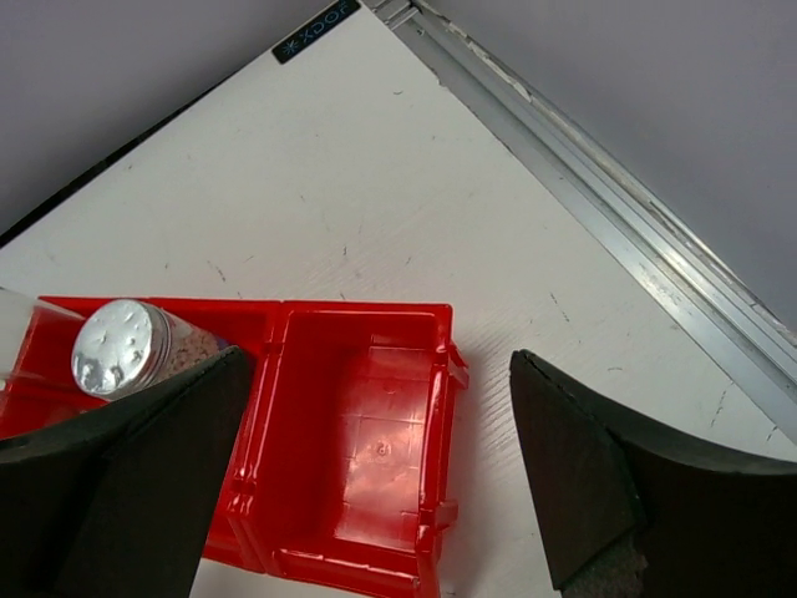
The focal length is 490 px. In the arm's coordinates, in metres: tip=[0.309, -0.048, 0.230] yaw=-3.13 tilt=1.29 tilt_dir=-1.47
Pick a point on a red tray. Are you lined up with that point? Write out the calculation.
Red tray: pixel (333, 498)
Where the gripper would land, going straight down: (488, 442)
Offset right in the image ≈ -0.115 m
Offset up in the image ≈ -0.037 m
Image right, in the arm's axes = (cos(yaw), sin(yaw)) = (cos(-3.13), sin(-3.13)) = (-1.000, -0.012)
Image up, in the arm's axes = (-sin(yaw), cos(yaw)) = (0.012, -1.000)
Move = offset right · image right + offset up · image up = -0.115 · (-1.000, -0.012) + (-0.037) · (0.012, -1.000) = (0.115, 0.038) m
Goal = tip + move = (0.309, -0.048) + (0.115, 0.038) = (0.424, -0.010) m
Distance to move = √(0.115² + 0.038²) = 0.121 m
Lined up (within 0.02 m)? 0.121 ≥ 0.02, so no
